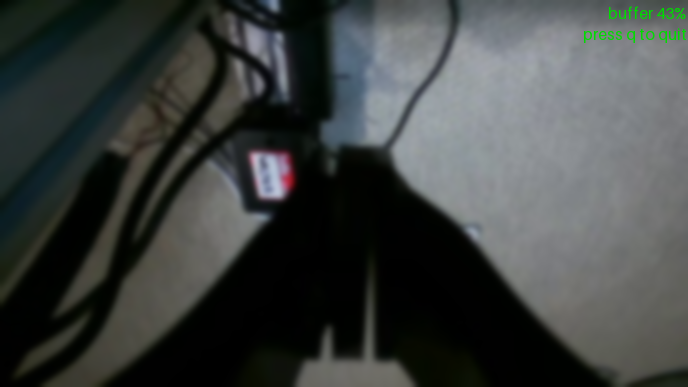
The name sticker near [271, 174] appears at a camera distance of 62.2 cm.
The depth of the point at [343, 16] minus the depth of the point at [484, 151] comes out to -10.8 cm.
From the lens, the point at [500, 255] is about 81.6 cm away.
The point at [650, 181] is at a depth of 70.0 cm.
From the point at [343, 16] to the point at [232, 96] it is 17.9 cm.
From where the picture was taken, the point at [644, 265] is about 81.5 cm away.
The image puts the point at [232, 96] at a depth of 64.8 cm.
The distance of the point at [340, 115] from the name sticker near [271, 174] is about 12.3 cm.
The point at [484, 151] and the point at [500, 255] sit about 22.2 cm from each other.
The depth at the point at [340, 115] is 65.8 cm.
